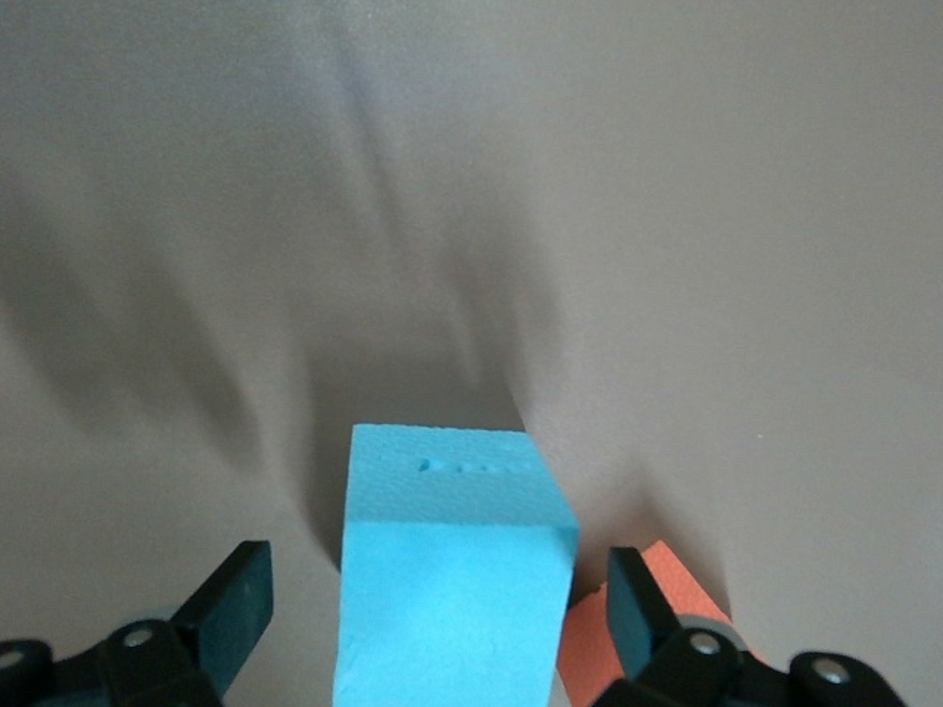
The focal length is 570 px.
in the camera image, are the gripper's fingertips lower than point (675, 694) No.
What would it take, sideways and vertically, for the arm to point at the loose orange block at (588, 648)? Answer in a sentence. Centering the claw on the loose orange block at (588, 648) means moving it 5.1 centimeters right and 4.5 centimeters down.
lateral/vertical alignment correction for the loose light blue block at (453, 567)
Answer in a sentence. To face the loose light blue block at (453, 567) head-on, the hand should translate 0.5 centimeters right and 1.4 centimeters up.
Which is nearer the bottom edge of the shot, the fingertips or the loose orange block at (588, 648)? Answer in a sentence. The loose orange block at (588, 648) is nearer the bottom of the shot than the fingertips.
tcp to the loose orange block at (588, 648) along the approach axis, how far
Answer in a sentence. Depth-wise, along the approach, the loose orange block at (588, 648) lies in front of the fingers by 3.5 centimeters.
